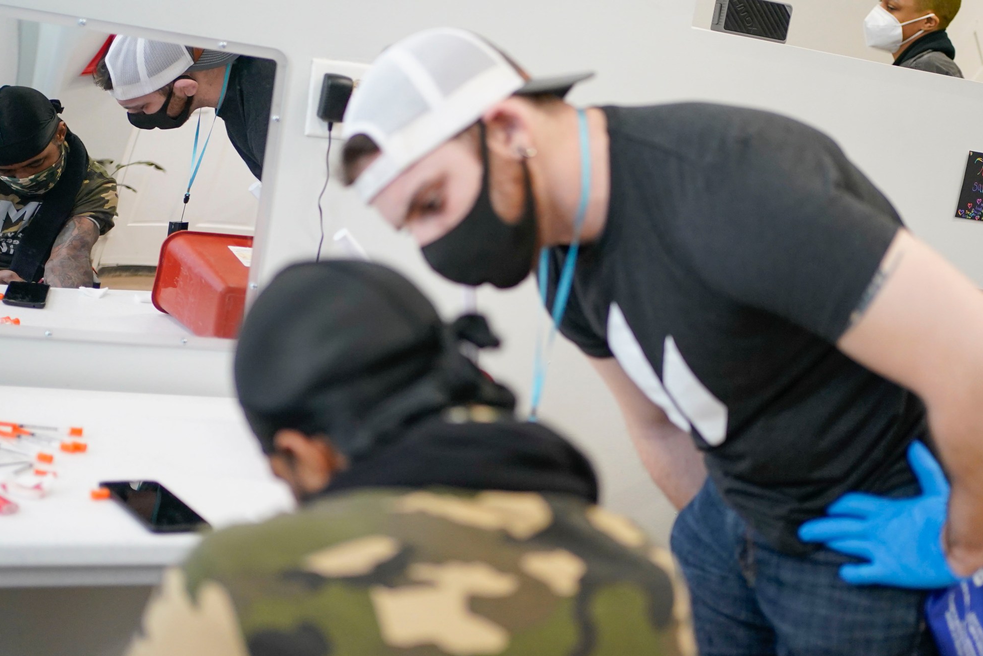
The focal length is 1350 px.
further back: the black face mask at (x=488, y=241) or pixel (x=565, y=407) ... pixel (x=565, y=407)
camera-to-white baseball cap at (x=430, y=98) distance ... 131 centimeters
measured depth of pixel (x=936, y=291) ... 122 centimeters
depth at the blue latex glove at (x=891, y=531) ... 141 centimeters
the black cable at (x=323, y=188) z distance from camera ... 206 centimeters
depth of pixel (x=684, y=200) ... 129 centimeters
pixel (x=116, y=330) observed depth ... 206 centimeters
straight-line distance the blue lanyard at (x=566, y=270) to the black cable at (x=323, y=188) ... 74 centimeters
